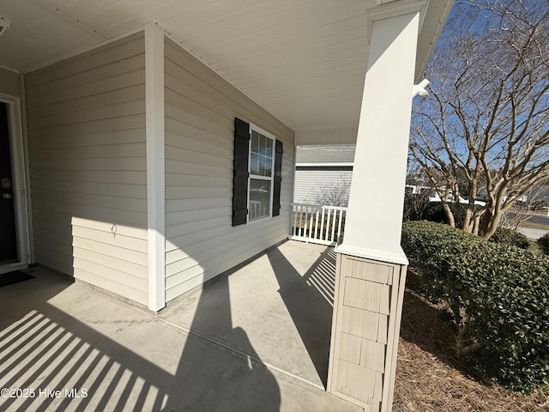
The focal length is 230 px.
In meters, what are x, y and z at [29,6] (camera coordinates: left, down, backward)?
(1.90, -1.55, -1.77)

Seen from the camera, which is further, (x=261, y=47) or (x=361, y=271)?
(x=261, y=47)

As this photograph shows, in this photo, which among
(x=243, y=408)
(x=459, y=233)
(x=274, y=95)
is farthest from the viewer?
(x=274, y=95)

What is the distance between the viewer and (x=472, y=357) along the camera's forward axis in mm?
1616

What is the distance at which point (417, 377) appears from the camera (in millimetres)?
1623

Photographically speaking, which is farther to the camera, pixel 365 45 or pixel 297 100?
pixel 297 100

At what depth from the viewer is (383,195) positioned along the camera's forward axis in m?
1.31

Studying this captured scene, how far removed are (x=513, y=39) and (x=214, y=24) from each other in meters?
3.70

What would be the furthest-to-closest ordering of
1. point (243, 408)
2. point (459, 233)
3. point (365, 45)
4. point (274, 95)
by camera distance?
point (274, 95) > point (459, 233) > point (365, 45) > point (243, 408)

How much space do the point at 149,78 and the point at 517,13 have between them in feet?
14.0

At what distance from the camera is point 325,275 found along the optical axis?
3.52m

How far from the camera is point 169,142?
85.4 inches

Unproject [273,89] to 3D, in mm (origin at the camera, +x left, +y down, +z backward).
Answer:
(18, -1650, -3234)

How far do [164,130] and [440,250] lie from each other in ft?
9.19

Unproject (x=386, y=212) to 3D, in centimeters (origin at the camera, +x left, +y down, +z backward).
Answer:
(-64, 4, -131)

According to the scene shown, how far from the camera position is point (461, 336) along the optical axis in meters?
1.76

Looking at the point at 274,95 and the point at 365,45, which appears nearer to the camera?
the point at 365,45

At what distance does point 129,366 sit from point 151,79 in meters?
2.27

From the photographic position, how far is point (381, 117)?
4.30 feet

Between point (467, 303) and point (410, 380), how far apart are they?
2.33 feet

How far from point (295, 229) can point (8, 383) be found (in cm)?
503

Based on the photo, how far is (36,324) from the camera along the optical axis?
6.52ft

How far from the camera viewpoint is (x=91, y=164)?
8.03 ft
